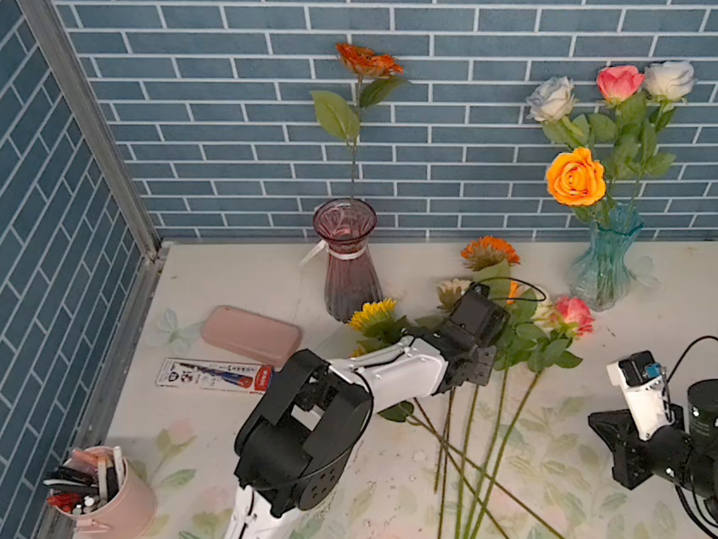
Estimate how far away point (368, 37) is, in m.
0.947
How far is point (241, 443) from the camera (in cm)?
59.8
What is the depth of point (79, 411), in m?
1.038
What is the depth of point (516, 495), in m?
0.909
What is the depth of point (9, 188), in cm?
84.7
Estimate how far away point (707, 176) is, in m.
1.158
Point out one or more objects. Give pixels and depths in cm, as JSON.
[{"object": "orange yellow rose", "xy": [574, 177], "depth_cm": 82.7}, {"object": "pink rose tall", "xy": [627, 133], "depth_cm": 97.0}, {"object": "pink rose small", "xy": [573, 317], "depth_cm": 106.6}, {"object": "pink pen cup", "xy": [113, 498], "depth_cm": 78.9}, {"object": "purple glass vase", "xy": [347, 223], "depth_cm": 101.1}, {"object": "blue glass vase", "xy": [602, 275], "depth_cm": 108.3}]
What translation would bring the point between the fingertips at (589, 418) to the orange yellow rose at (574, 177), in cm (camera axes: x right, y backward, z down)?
-1.2, -3.1, -31.3
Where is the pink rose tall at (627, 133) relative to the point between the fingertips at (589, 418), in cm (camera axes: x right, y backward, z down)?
10.5, -17.4, -40.9
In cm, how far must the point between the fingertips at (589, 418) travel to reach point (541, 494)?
18.3
